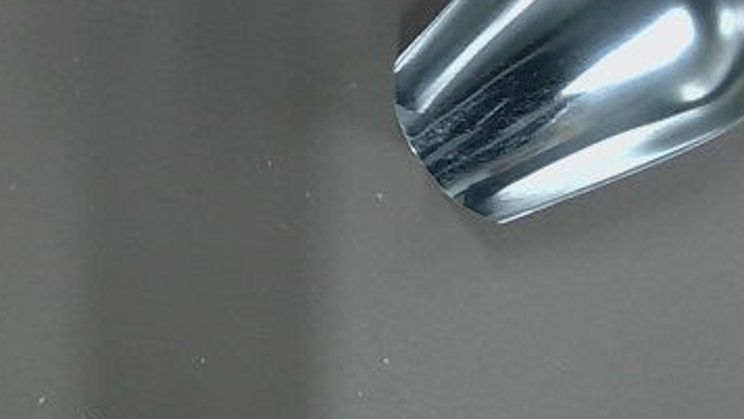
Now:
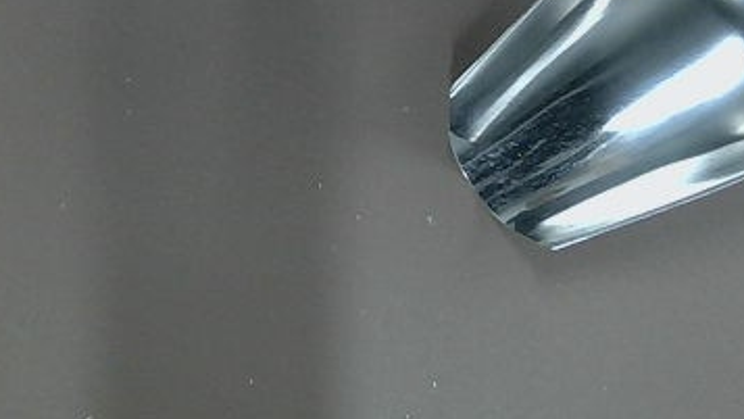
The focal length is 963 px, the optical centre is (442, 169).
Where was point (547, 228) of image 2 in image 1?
[495, 201]
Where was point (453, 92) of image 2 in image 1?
[399, 66]
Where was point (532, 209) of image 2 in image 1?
[480, 182]
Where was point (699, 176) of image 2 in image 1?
[645, 146]
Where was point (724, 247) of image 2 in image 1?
[674, 219]
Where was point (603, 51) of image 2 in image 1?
[549, 21]
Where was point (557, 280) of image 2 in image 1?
[506, 255]
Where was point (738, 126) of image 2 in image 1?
[684, 95]
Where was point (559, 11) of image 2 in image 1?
out of view
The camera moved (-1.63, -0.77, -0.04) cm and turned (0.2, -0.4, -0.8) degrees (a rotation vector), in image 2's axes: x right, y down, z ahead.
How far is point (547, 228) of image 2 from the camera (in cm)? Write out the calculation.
Match in image 1: (495, 201)
Lens distortion: small
Corrected for the turn = (495, 201) rotated by (-0.2, 0.4, 0.8) degrees = (501, 205)
Shift in x = 501 - 547 = -46 px
Pixels from centre = 501 - 442 = 59 px
Depth = (focal length * move right - pixels from centre * move ahead) / shift = (963 * (-1.63) - 59 * (-0.04)) / (-46) = (-1569.69 - (-2.36)) / (-46) = -1567.33 / (-46) = 34.1 cm
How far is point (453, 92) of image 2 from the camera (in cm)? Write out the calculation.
Match in image 1: (399, 66)
Lens distortion: small
Corrected for the turn = (399, 66) rotated by (-0.2, 0.4, 0.8) degrees = (407, 69)
Shift in x = 407 - 453 = -46 px
Pixels from centre = 407 - 442 = -35 px
Depth = (focal length * move right - pixels from centre * move ahead) / shift = (963 * (-1.63) - (-35) * (-0.04)) / (-46) = (-1569.69 - 1.4) / (-46) = -1571.09 / (-46) = 34.2 cm
